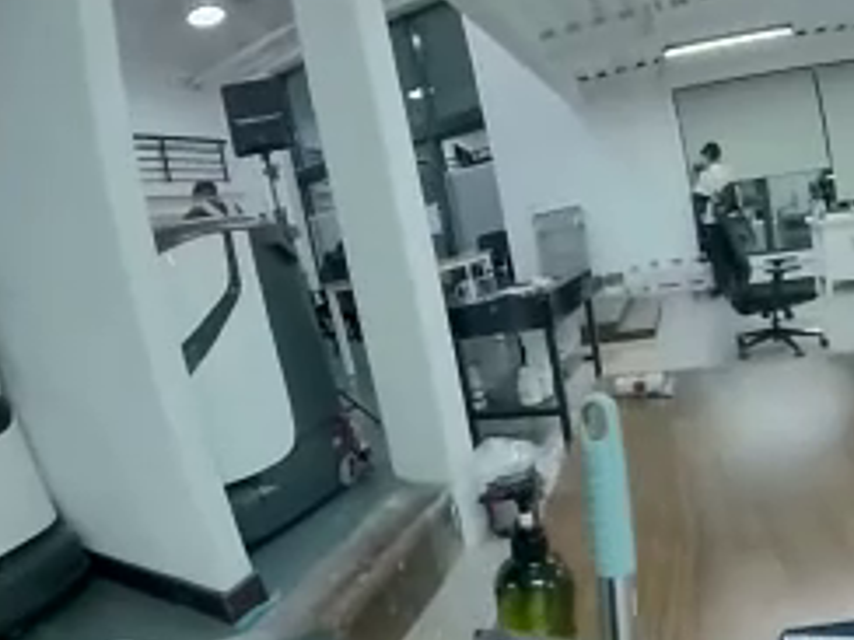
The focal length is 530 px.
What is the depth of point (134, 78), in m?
6.567
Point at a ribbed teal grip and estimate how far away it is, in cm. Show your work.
Pixel: (596, 421)
Opposite edges: (594, 393), (617, 573)
Apparent span = √((617 - 594)² + (573 - 393)²) = 181 px
Physical span ≈ 9.7 cm
Depth = focal length · physical span / apparent span = 530 · 9.7 / 181 = 28.4 cm
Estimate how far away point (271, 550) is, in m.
1.582
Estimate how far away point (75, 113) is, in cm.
100.8
